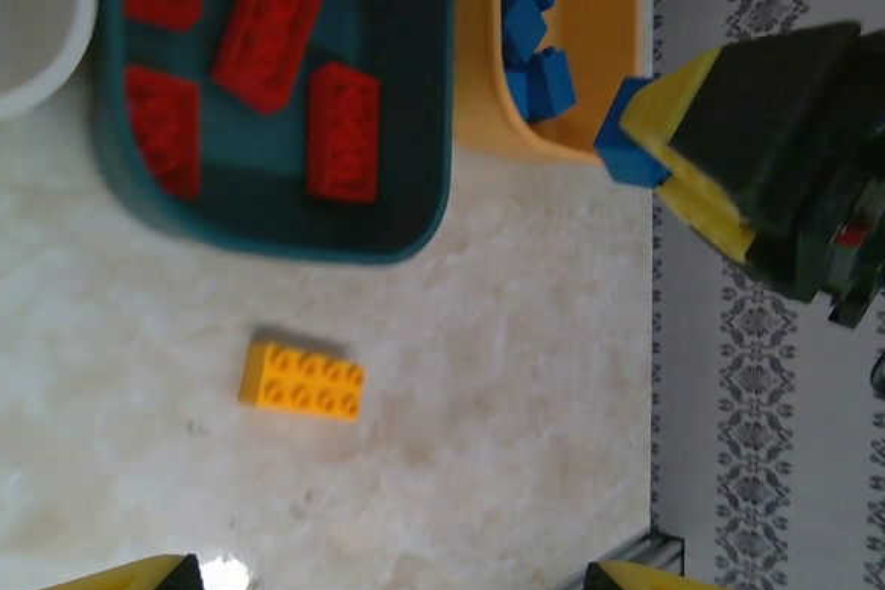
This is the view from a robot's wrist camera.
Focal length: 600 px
Query: To nudge the yellow brick at pixel (285, 379) with the gripper, which way should the gripper head, left or right, from the camera's view?
Result: left
Query: Tapping the red lego at pixel (268, 34) on its right edge sends it which way, away from the centre or toward the centre of the image?
Result: away from the centre
Query: For a narrow frame that holds only half the photo, left or right, which half should go in so the part of the dark teal container at pixel (254, 206) is included?
Result: left
Query: Going by the picture, should the dark teal container at pixel (254, 206) be shifted left or right to make it more off-centre?
Result: left
